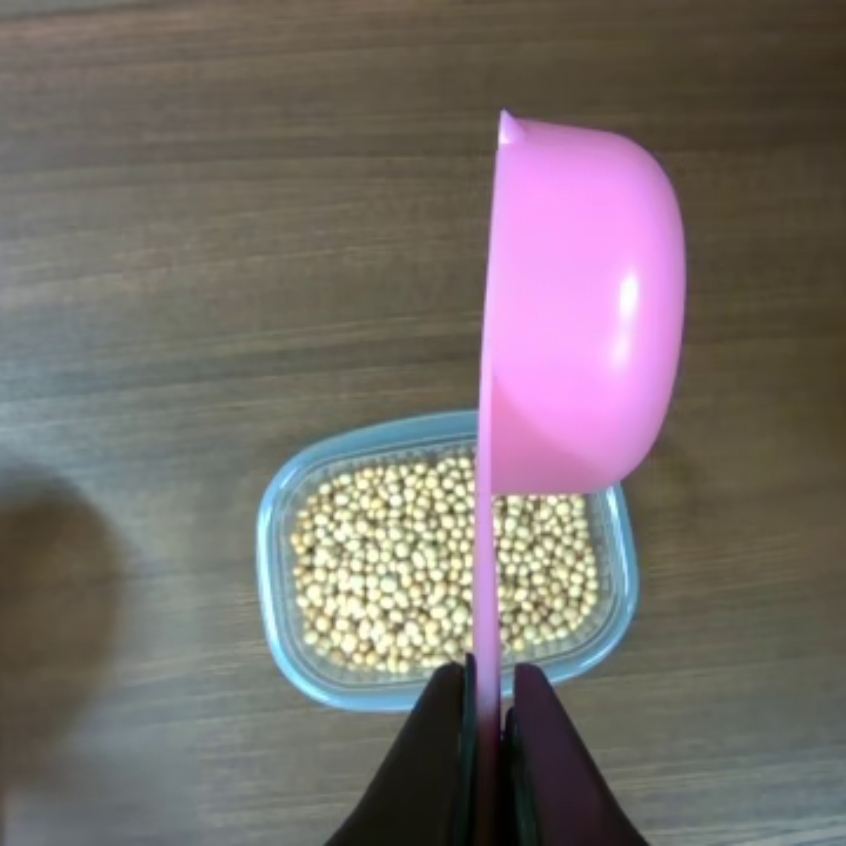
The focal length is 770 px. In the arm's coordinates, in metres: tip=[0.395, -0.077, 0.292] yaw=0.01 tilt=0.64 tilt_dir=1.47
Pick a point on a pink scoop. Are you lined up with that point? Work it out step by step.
Pink scoop: at (581, 304)
Spot straight below the gripper: (446, 616)
Gap right in the picture ≈ 0.015 m
Gap up in the picture ≈ 0.055 m
Picture right, in the arm's axes = (cos(yaw), sin(yaw)) = (cos(0.01), sin(0.01)) = (1.000, 0.010)
Picture up, in the arm's axes = (-sin(yaw), cos(yaw)) = (-0.010, 1.000)
Move = gap right * picture right + gap up * picture up = 0.015 * (1.000, 0.010) + 0.055 * (-0.010, 1.000) = (0.014, 0.055) m
Goal = tip + move = (0.395, -0.077) + (0.014, 0.055) = (0.409, -0.022) m
Length of the move = sqrt(0.014^2 + 0.055^2) = 0.057 m
Lined up (within 0.02 m)? 0.057 >= 0.02, so no
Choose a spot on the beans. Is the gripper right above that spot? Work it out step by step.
Beans: at (431, 553)
Spot straight below the gripper: (446, 616)
Gap right in the picture ≈ -0.007 m
Gap up in the picture ≈ 0.028 m
Picture right, in the arm's axes = (cos(yaw), sin(yaw)) = (cos(0.01), sin(0.01)) = (1.000, 0.010)
Picture up, in the arm's axes = (-sin(yaw), cos(yaw)) = (-0.010, 1.000)
Move = gap right * picture right + gap up * picture up = -0.007 * (1.000, 0.010) + 0.028 * (-0.010, 1.000) = (-0.007, 0.028) m
Goal = tip + move = (0.395, -0.077) + (-0.007, 0.028) = (0.388, -0.049) m
Length of the move = sqrt((-0.007)^2 + 0.028^2) = 0.029 m
Lined up (within 0.02 m)? 0.029 >= 0.02, so no
